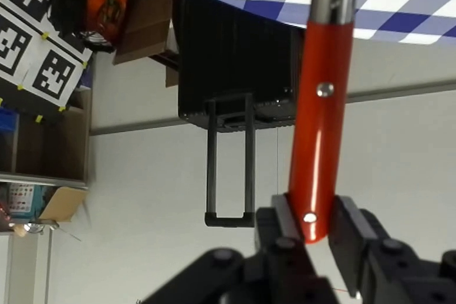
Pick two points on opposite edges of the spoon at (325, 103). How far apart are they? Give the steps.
Actual size ≈ 1.6 cm
Opposite edges: (297, 100), (344, 105)
Size in the image = √((344 − 297)² + (105 − 100)²) = 47 px
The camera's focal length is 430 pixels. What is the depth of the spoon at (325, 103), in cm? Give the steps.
Distance from the camera = focal length × actual size ÷ size in the image = 430 × 1.6 ÷ 47 = 14.6 cm
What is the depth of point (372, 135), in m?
1.31
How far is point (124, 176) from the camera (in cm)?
186.2
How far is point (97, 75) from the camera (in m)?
1.99
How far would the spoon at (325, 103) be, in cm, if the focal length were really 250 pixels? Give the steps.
Distance from the camera = focal length × actual size ÷ size in the image = 250 × 1.6 ÷ 47 = 8.5 cm
